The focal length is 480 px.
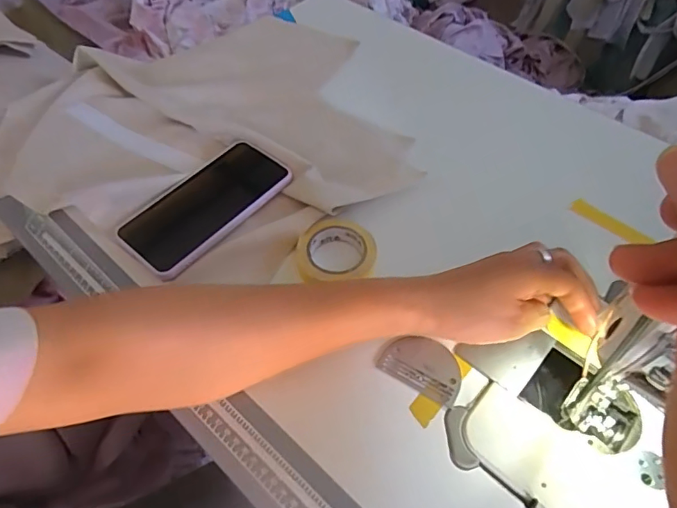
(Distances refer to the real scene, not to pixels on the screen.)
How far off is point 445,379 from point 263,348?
0.14 metres

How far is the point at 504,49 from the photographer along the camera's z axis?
149.6 centimetres

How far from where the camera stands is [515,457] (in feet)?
1.09

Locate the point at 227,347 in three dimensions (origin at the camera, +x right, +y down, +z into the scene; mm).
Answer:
(-76, 64, 329)

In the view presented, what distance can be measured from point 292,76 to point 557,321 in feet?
1.32

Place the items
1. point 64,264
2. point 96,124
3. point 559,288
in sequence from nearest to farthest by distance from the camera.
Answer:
point 559,288 < point 64,264 < point 96,124

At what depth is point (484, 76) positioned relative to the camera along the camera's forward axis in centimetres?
62.2

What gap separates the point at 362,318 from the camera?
334 millimetres

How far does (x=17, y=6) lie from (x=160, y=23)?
0.28m

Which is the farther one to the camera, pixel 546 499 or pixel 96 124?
pixel 96 124

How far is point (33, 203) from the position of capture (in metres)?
0.46

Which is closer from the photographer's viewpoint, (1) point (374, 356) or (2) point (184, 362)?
(2) point (184, 362)

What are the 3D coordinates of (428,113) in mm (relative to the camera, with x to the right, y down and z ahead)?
(116, -180, 617)

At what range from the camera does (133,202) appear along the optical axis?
1.438ft

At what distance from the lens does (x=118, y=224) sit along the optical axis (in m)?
0.44

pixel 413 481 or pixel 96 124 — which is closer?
pixel 413 481

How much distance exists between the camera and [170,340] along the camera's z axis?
323 mm

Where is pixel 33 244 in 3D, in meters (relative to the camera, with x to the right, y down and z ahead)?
(-0.297, -0.010, 0.467)

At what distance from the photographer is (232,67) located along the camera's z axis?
57.9 cm

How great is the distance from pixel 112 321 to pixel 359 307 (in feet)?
0.54

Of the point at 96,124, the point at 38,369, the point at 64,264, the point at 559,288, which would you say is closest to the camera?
the point at 38,369

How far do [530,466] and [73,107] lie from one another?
55.3cm
